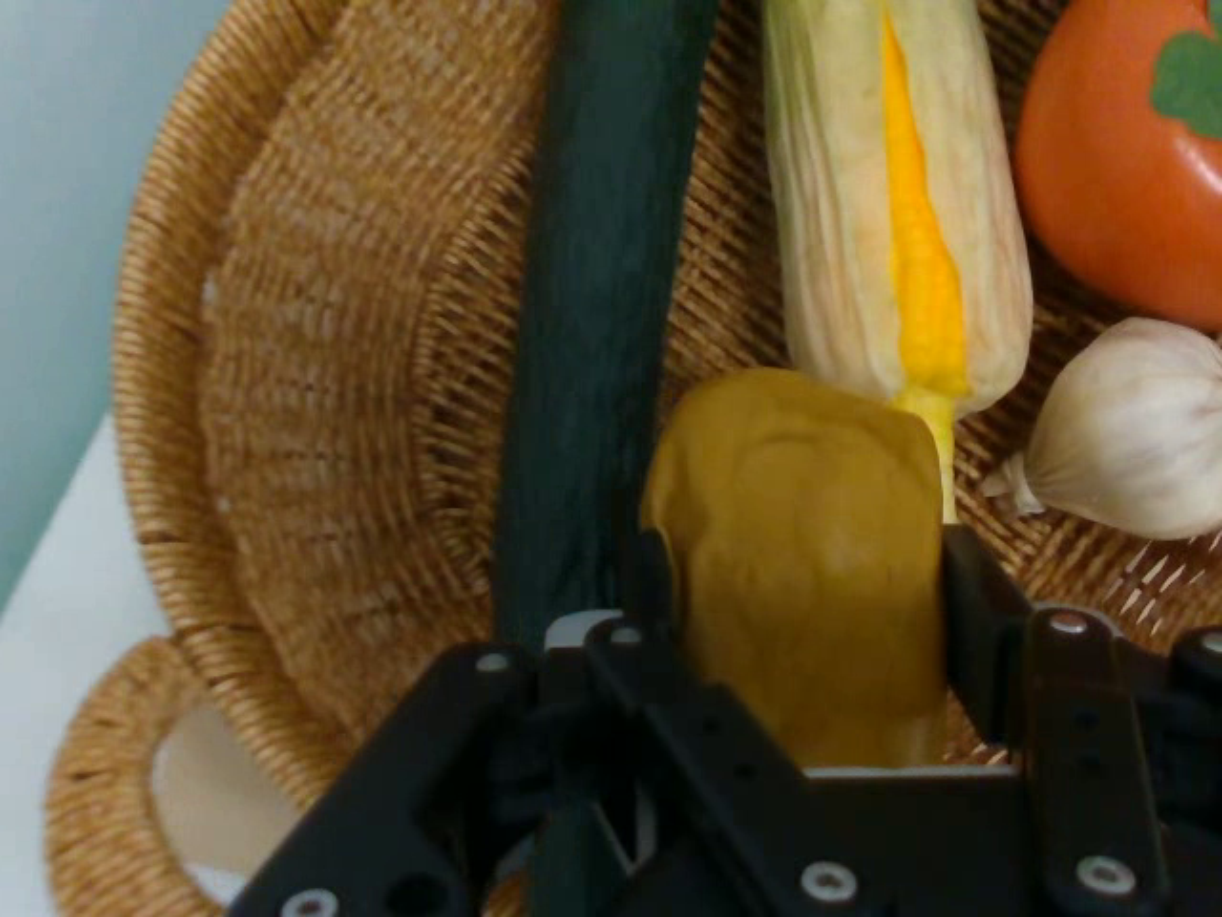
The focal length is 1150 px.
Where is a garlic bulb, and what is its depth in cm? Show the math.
Location: (1135, 430)
Edges: (1098, 522), (1136, 317)
Size in pixels = sqrt((1136 - 1098)^2 + (522 - 317)^2) = 208 px
Physical size: about 4.6 cm
Depth = focal length * physical size / size in pixels = 1150 * 4.6 / 208 = 25.4 cm
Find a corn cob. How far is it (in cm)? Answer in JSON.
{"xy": [896, 191], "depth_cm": 25.4}
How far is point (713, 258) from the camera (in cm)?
30.7
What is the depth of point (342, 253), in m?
0.31
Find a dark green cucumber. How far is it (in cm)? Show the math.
Location: (602, 289)
Edges: (522, 309), (664, 330)
Size in pixels = sqrt((664 - 522)^2 + (330 - 309)^2) = 144 px
Physical size: about 3.4 cm
Depth = focal length * physical size / size in pixels = 1150 * 3.4 / 144 = 27.2 cm
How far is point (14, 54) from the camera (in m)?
0.35
